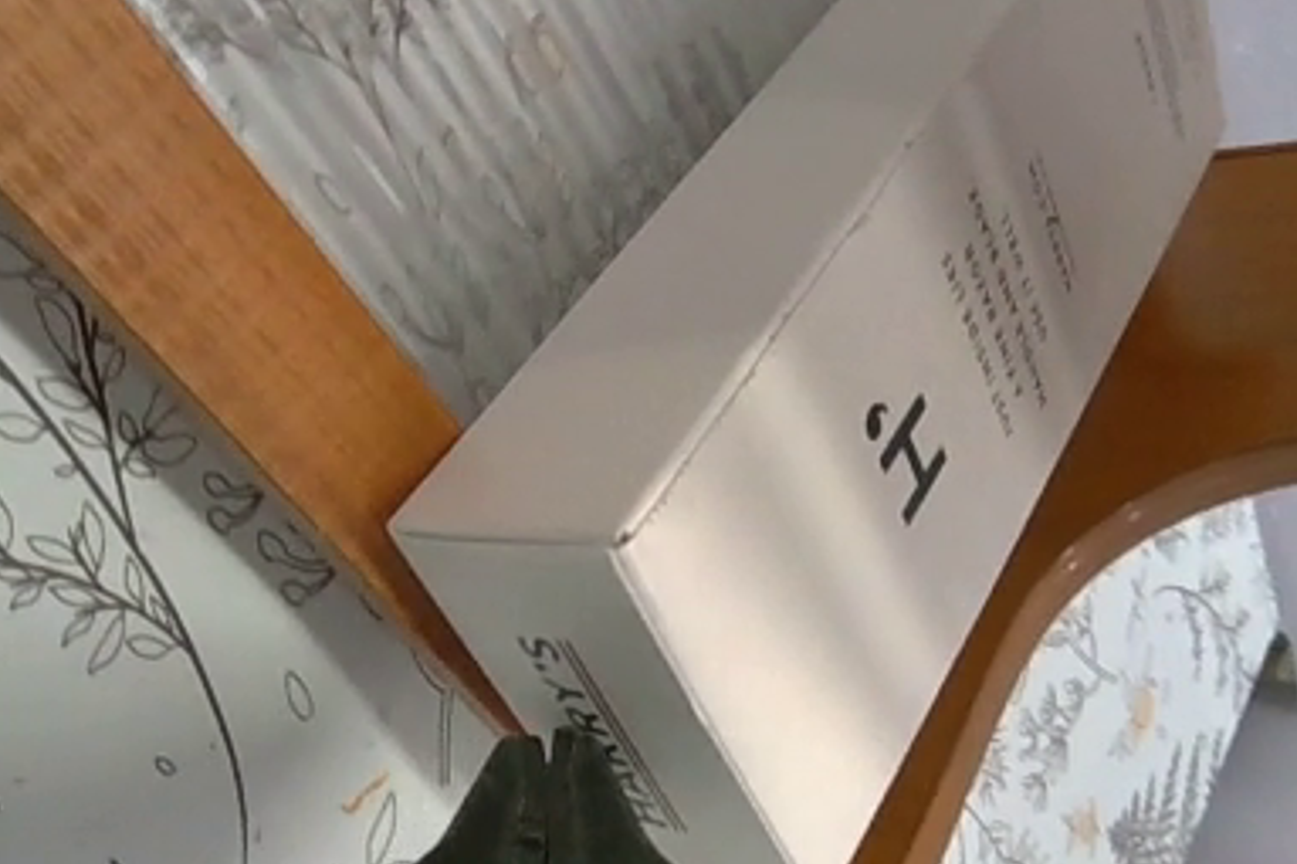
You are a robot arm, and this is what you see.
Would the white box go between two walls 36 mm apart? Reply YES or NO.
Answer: NO.
